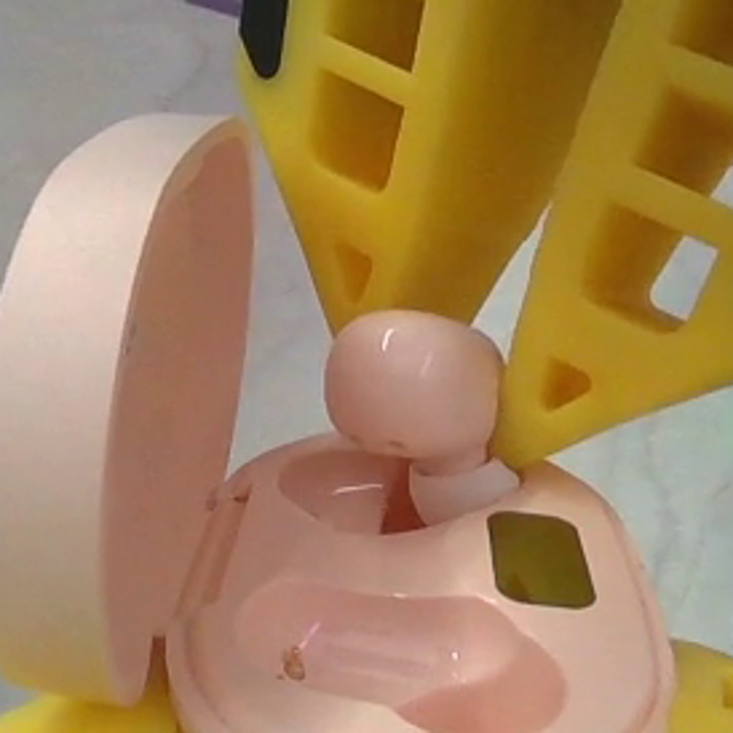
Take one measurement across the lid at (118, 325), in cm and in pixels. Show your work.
True span ≈ 4.0 cm
Edges: (66, 693), (149, 115)
Apparent span = sqrt((149 - 66)^2 + (693 - 115)^2) = 584 px
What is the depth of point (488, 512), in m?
0.10
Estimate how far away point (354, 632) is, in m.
0.08
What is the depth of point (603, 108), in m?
0.09
